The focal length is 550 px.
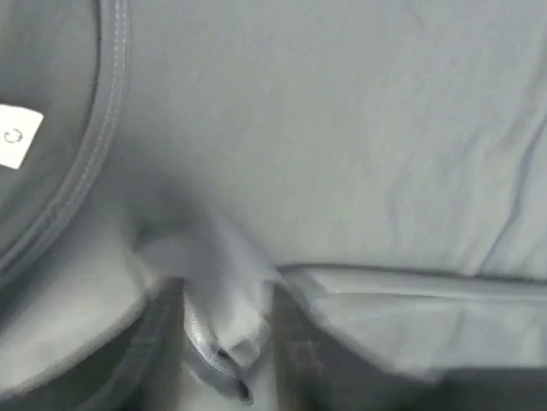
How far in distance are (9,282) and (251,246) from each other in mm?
113

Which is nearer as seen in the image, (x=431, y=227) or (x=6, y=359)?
(x=6, y=359)

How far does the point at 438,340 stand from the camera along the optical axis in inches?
14.30

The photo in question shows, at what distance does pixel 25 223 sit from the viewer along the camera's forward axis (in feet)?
0.712

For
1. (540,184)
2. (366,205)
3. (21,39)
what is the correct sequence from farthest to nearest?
(540,184) → (366,205) → (21,39)

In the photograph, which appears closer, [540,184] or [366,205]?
[366,205]

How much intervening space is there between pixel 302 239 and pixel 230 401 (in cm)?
9.6

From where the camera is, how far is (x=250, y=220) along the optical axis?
0.270m

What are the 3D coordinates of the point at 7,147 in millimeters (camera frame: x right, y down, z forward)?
(-102, -22, 205)

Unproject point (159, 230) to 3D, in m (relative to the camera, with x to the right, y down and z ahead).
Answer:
(-0.052, 0.011, 0.246)

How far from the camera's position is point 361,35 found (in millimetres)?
273

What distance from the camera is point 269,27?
9.78 inches

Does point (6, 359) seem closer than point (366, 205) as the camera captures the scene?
Yes

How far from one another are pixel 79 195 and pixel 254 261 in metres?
0.092

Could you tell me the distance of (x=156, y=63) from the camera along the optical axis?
227 mm

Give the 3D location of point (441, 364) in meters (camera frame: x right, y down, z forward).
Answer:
(0.112, 0.106, 0.372)

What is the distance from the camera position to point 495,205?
0.356 metres

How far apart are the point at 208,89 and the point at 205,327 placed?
11.2 cm

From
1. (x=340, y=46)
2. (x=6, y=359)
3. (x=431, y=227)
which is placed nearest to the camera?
(x=6, y=359)

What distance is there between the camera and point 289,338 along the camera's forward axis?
100mm

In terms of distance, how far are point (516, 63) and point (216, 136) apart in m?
0.192

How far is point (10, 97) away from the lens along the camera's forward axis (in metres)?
0.203

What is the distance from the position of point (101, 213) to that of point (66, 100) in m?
0.049
